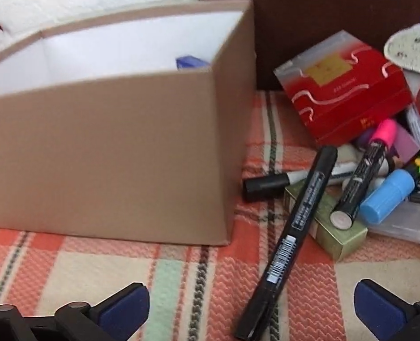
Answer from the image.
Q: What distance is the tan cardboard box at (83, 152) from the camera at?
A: 18.6cm
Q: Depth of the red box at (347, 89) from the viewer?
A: 26.8cm
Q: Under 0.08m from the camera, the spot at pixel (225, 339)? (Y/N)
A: N
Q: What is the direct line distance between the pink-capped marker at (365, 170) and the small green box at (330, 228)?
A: 5.1cm
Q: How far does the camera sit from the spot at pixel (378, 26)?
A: 34.9cm
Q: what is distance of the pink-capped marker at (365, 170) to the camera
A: 21.2cm
